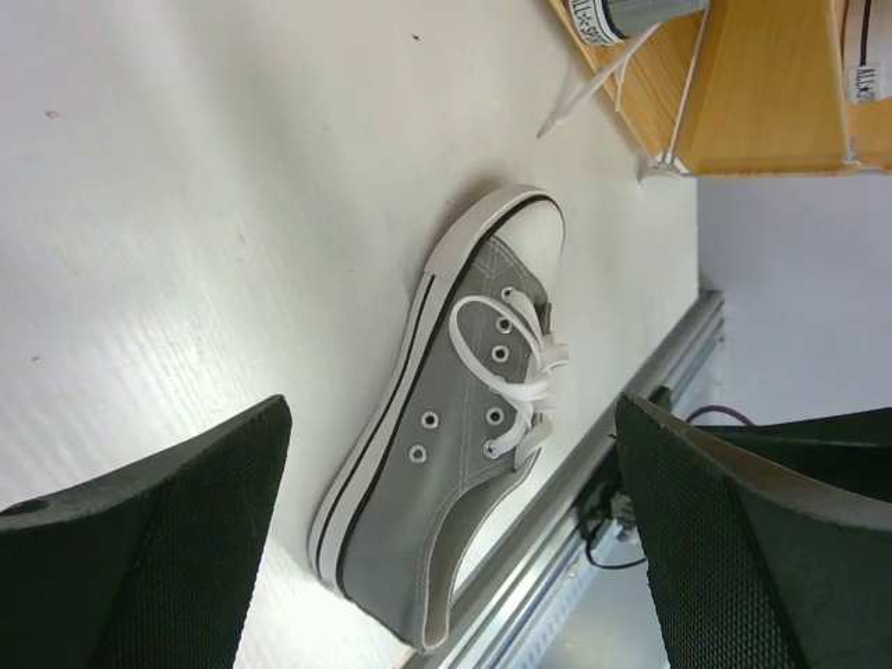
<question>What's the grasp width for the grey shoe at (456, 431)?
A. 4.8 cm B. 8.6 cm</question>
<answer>B</answer>
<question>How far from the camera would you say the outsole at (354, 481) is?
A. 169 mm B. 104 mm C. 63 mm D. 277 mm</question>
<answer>D</answer>
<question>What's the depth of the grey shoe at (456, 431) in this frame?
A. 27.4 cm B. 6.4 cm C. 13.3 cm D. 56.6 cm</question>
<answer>A</answer>
